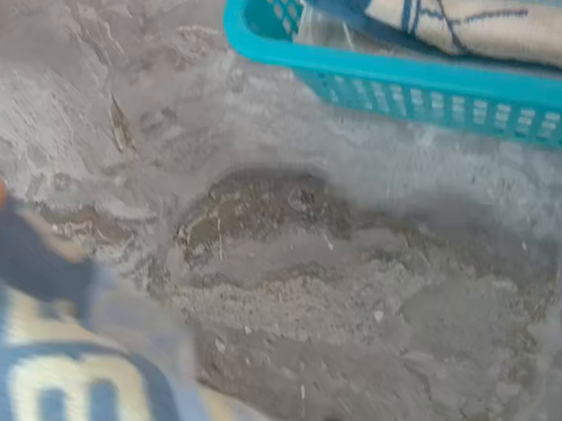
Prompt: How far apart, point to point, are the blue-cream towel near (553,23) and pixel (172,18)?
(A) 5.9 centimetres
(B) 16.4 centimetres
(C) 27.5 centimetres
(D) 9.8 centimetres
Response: (C) 27.5 centimetres

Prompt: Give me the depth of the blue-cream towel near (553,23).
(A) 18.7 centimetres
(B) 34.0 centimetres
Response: (B) 34.0 centimetres

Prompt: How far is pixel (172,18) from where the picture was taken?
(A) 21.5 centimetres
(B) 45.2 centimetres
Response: (B) 45.2 centimetres

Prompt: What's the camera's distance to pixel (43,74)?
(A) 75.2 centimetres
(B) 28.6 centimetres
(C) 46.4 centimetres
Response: (C) 46.4 centimetres

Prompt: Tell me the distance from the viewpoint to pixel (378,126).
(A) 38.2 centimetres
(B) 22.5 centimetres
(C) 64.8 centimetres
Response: (A) 38.2 centimetres

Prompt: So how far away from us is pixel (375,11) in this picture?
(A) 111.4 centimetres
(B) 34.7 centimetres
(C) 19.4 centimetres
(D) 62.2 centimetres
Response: (B) 34.7 centimetres

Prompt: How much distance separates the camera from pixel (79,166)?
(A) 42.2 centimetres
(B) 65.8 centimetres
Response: (A) 42.2 centimetres

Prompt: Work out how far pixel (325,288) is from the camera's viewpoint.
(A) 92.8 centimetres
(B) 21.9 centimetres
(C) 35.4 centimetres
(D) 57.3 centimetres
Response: (C) 35.4 centimetres

